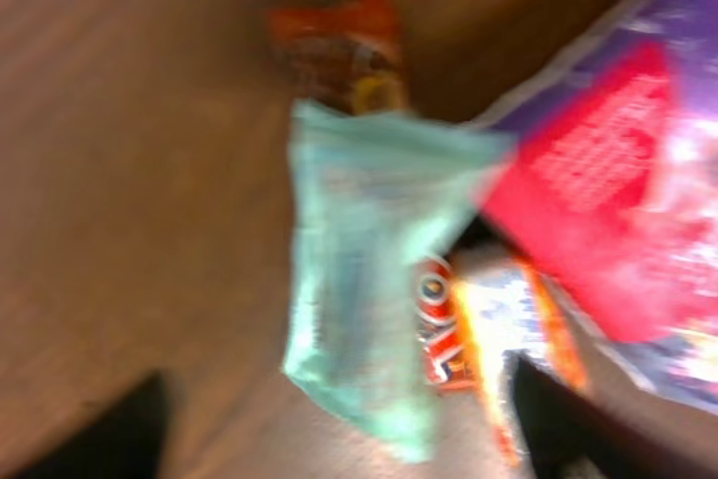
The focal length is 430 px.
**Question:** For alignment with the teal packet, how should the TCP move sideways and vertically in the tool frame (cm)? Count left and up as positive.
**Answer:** (-2.1, 3.3)

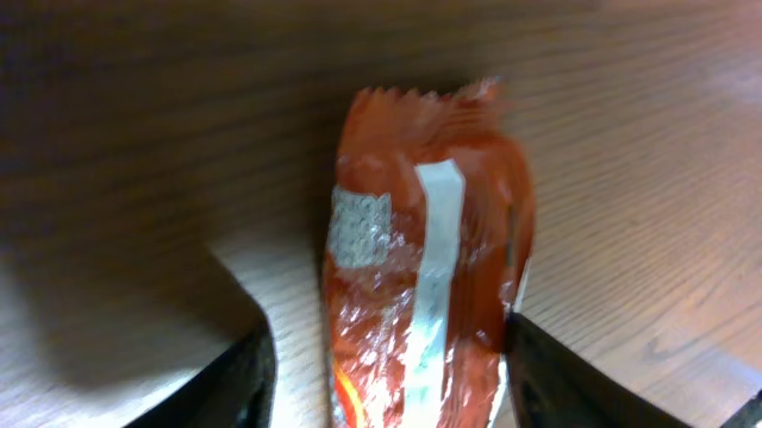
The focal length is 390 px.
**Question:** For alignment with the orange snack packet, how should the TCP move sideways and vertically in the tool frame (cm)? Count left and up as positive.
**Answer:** (-1.2, 3.3)

